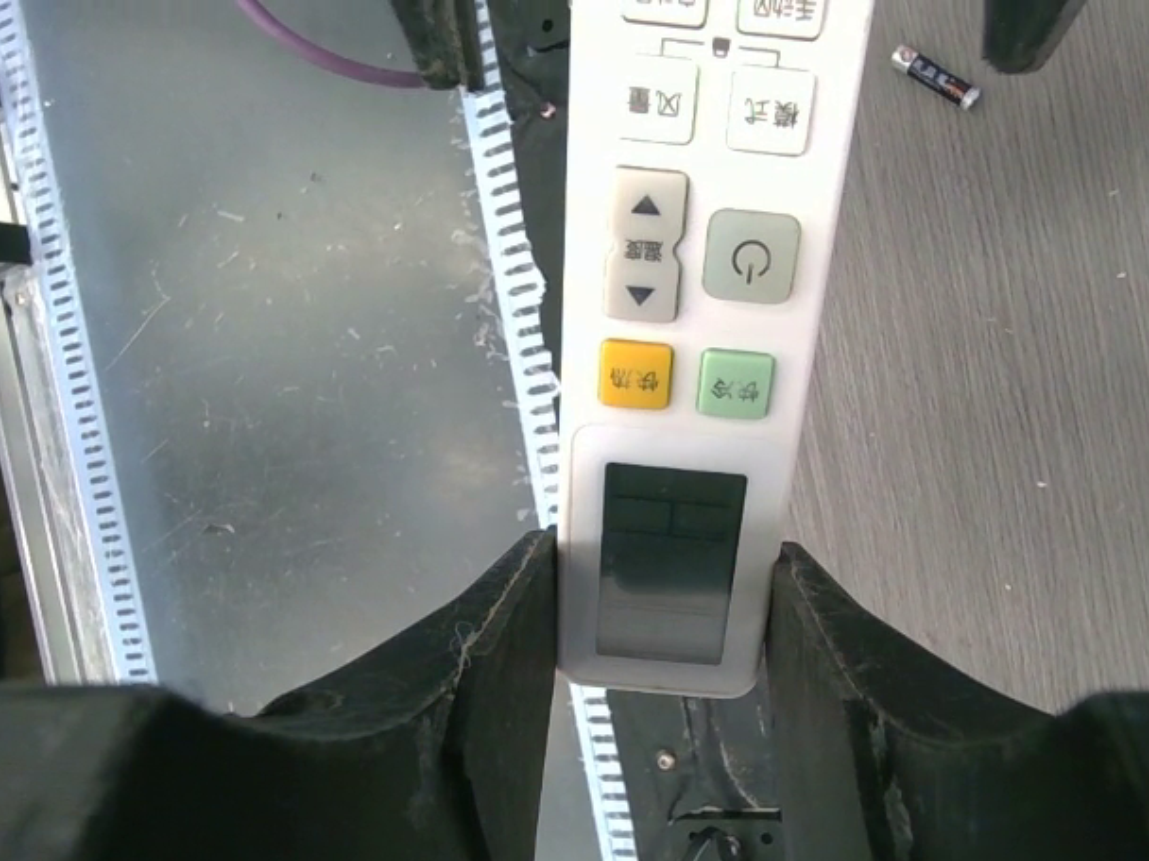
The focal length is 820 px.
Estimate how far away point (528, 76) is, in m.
0.43
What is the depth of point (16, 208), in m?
0.59
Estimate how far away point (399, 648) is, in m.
0.09
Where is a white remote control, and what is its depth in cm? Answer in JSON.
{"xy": [713, 80], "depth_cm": 9.7}
